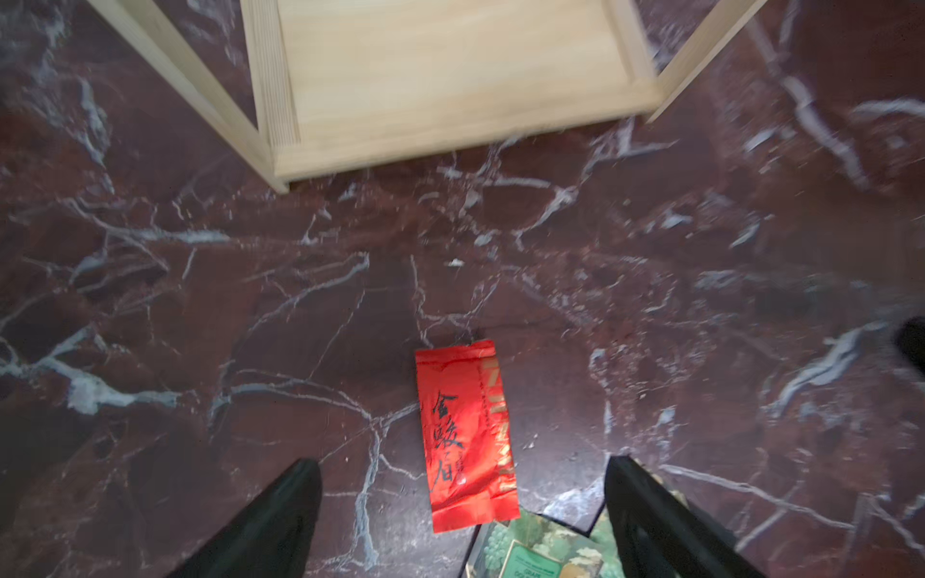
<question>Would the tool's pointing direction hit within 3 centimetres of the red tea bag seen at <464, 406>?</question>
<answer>Nope</answer>
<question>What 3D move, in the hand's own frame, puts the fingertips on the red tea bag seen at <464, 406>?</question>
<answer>0.2 centimetres right, 7.0 centimetres down and 9.2 centimetres forward</answer>
